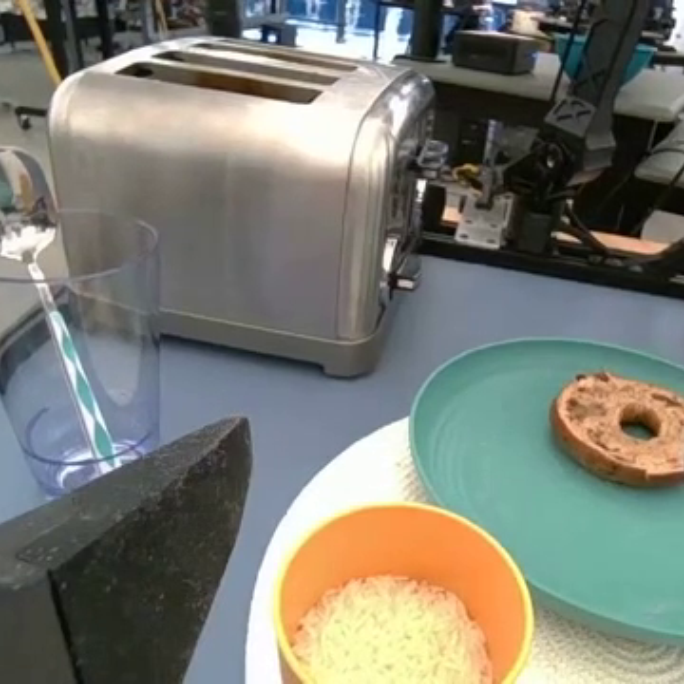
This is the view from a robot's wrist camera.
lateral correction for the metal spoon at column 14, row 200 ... left
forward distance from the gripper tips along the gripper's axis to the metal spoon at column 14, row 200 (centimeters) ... 18
